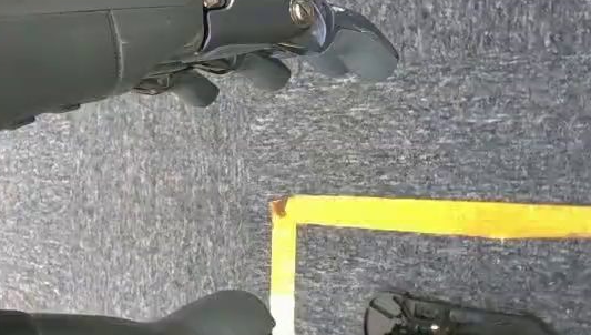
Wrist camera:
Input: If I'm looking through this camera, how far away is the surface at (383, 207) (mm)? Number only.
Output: 809
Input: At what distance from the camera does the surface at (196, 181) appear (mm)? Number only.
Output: 1016
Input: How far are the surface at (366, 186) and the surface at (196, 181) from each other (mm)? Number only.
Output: 381
